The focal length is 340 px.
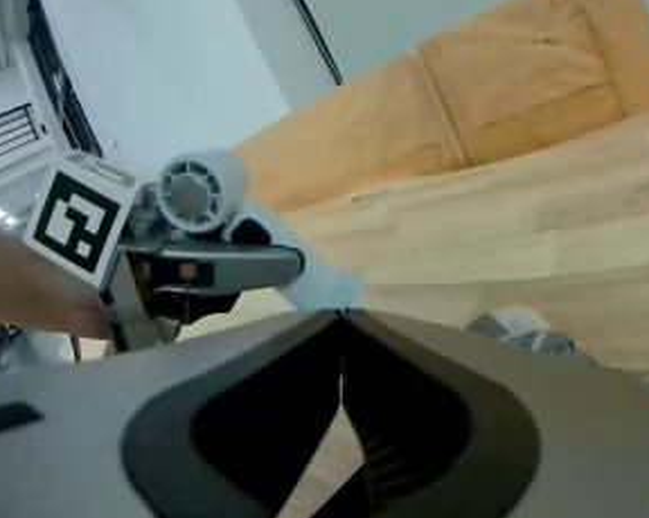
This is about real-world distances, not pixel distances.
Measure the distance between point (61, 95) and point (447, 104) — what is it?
5402 mm

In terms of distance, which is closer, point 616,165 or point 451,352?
point 451,352

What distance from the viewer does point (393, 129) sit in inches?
27.76

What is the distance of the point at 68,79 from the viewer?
339.2cm

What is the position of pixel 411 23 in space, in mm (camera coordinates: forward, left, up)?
(755, -237, 630)

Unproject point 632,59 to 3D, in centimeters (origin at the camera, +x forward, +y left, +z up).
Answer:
(35.0, -48.9, 27.7)

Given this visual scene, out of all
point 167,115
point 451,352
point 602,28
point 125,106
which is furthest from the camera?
point 125,106

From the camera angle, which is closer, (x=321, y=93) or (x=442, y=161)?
(x=442, y=161)

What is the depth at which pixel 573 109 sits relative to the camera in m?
0.456

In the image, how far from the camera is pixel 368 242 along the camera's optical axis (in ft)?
1.921

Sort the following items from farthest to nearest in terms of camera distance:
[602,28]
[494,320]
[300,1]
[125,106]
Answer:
[125,106] → [300,1] → [602,28] → [494,320]

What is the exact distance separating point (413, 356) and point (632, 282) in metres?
0.271

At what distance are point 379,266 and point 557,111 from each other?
0.413 meters

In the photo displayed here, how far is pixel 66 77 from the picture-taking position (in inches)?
134.41

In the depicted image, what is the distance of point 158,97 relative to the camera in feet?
4.643

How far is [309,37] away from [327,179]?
514mm

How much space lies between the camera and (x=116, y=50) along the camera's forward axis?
147.4 cm

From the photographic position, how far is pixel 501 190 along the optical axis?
474 mm

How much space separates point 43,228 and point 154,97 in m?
1.599

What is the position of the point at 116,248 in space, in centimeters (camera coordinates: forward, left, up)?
(20.4, 13.1, 0.1)

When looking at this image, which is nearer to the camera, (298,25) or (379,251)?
(379,251)

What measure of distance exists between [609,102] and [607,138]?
0.080 meters

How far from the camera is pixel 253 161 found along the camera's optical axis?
110.2cm
